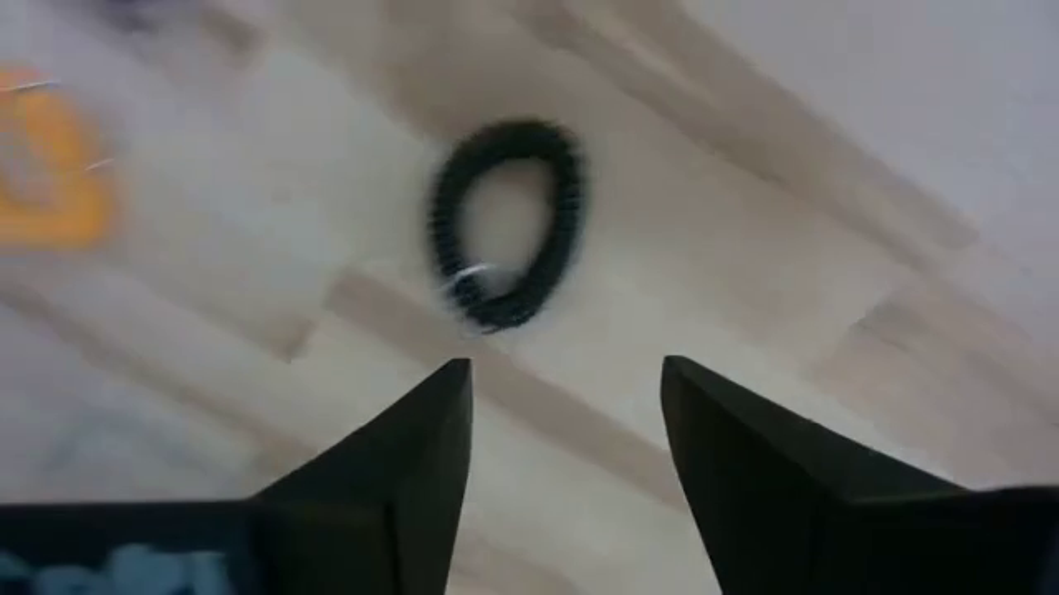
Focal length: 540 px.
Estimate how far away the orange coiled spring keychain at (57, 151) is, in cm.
16.7
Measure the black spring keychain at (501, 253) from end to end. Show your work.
Real size ~ 6.0 cm
Endpoints: (493, 330), (517, 122)
Apparent size = sqrt((517 - 493)**2 + (330 - 122)**2) = 209 px
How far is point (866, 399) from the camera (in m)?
0.157
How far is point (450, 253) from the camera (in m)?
0.152
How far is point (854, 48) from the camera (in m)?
0.121
